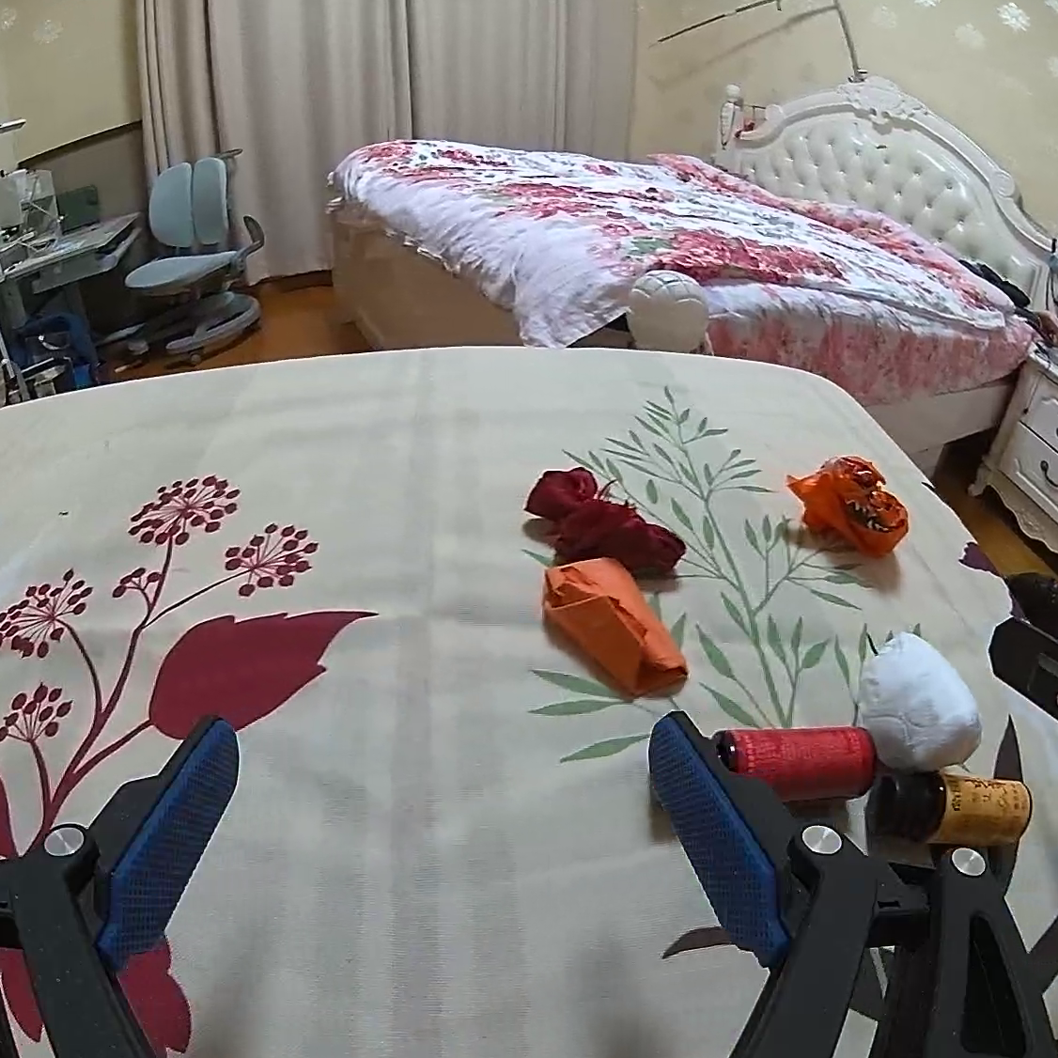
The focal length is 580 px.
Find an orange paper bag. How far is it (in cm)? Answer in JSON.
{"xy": [592, 599], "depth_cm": 18.4}
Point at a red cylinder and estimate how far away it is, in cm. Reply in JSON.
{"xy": [811, 765], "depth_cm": 13.3}
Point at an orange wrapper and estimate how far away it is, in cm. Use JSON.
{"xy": [843, 498], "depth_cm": 21.5}
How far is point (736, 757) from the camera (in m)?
0.137
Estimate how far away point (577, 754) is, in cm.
16.5
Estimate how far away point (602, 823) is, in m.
0.148
